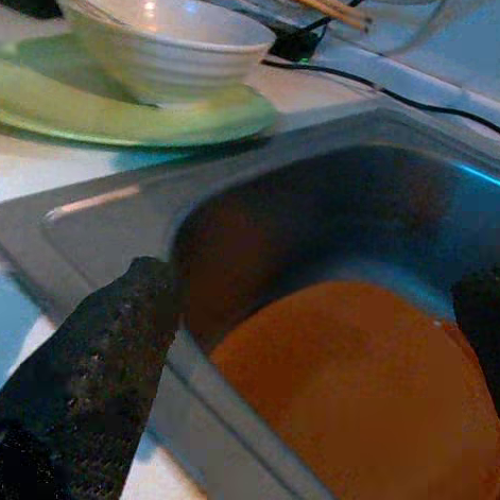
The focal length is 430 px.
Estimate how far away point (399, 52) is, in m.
0.508
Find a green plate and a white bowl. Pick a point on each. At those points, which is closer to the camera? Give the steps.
Green plate: pixel (40, 85), depth ~ 31.5 cm
White bowl: pixel (179, 49), depth ~ 26.3 cm
Comparison: 26.3 < 31.5
Closer: white bowl
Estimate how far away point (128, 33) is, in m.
0.256
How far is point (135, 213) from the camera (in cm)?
22.9
